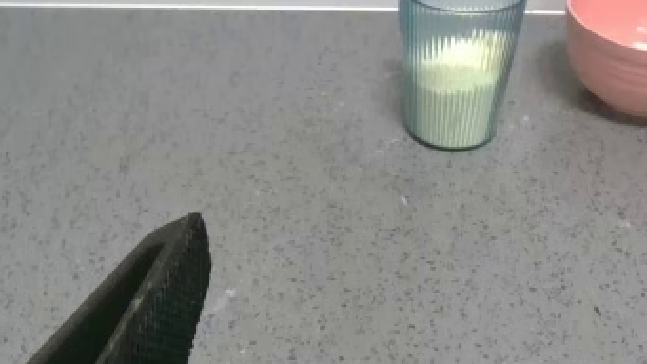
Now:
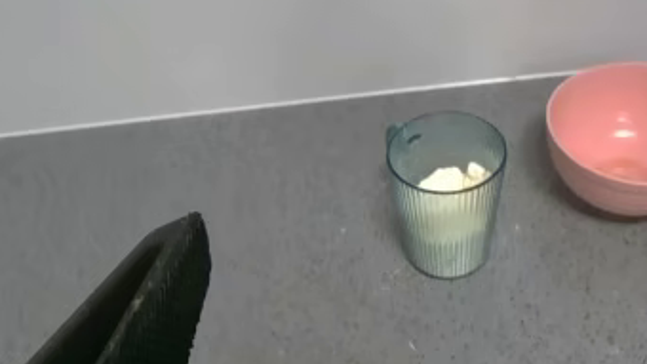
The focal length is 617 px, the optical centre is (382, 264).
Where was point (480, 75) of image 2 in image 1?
hidden
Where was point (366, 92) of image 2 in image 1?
[378, 7]
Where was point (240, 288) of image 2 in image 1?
[222, 139]
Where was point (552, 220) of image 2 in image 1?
[563, 116]
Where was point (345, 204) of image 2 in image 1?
[345, 85]
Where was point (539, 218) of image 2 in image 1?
[549, 113]
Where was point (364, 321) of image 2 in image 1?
[353, 175]
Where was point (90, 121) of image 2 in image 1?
[89, 0]
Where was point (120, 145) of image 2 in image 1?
[117, 22]
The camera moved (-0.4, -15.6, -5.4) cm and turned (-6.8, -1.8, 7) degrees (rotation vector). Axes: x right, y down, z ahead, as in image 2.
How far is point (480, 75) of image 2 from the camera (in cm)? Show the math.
Same point in image 1: hidden, so can't triangulate
Depth by eye: about 64.3 cm
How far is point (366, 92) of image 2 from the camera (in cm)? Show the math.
Same point in image 1: (378, 7)
Lens distortion: small
With the camera's turn undone = (378, 7) rotated by (6.8, 1.8, -7) degrees = (360, -82)
Disparity in y = -82 - 92 = -174 px
Pixels from centre = -82 - 264 = -346 px
Depth = (focal length * move down - pixels from centre * move ahead) / disparity = (617 * (-15.6) - (-346) * (-5.4)) / (-174) = (-9625.2 - 1868.4) / (-174) = -11493.6 / (-174) = 66.1 cm
